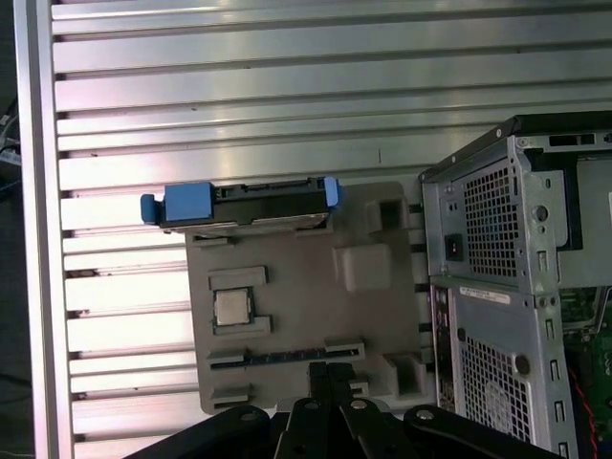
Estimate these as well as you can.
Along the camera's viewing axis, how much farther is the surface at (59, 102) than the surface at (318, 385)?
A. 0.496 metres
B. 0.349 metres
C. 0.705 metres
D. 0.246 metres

D

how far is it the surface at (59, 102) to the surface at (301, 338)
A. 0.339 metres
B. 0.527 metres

A

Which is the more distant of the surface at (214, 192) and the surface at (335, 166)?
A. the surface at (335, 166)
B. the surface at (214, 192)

A

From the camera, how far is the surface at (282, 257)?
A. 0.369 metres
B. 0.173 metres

A

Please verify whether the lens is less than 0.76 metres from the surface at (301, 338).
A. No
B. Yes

B

